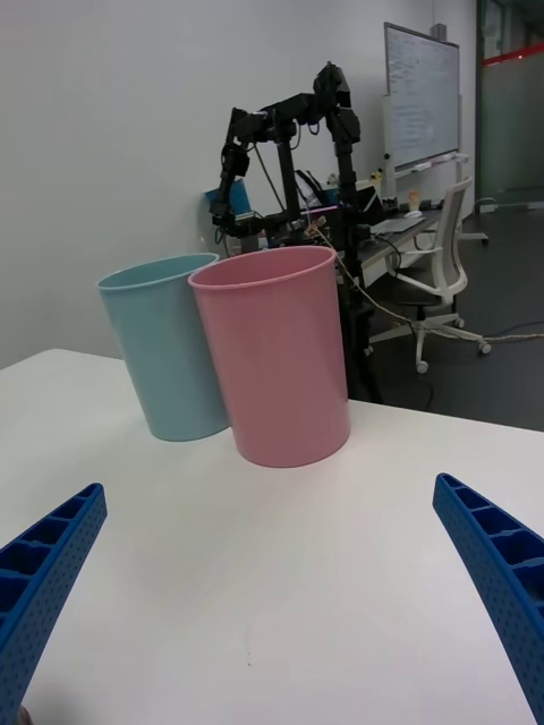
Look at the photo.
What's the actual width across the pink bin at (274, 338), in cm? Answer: 14.2 cm.
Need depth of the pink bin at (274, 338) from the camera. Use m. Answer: 0.442 m.
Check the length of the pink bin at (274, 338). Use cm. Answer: 26.3 cm.
